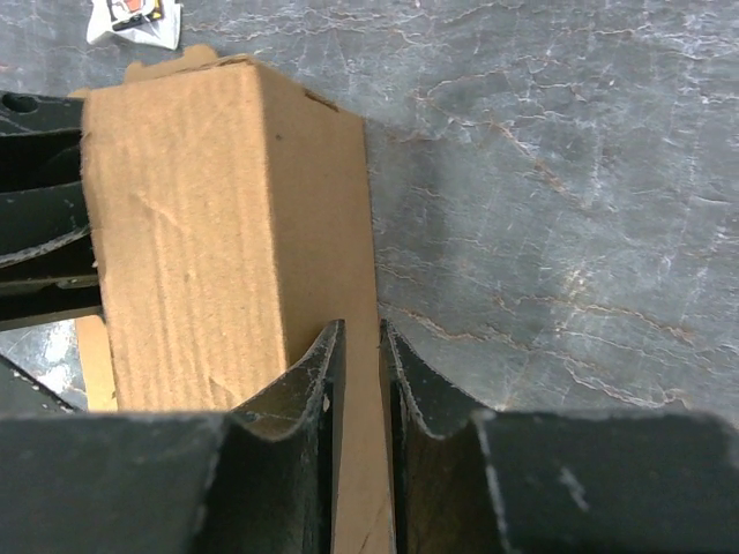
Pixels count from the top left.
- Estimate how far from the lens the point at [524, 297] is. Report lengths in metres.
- Close to 0.188 metres.
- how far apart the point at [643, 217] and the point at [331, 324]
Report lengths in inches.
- Around 4.9 inches.
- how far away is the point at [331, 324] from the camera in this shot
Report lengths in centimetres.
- Its depth is about 14.1 centimetres.
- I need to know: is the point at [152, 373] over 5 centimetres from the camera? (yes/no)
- yes
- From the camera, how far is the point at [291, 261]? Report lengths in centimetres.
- Close to 12.9 centimetres.
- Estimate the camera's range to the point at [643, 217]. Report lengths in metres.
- 0.169 metres or so.
